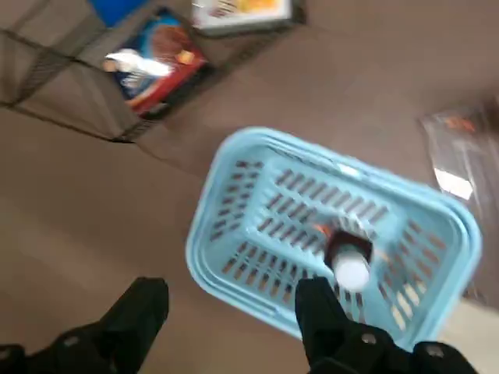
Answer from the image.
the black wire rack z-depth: 62 centimetres
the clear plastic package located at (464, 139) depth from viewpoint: 48 centimetres
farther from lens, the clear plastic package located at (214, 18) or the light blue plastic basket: The light blue plastic basket
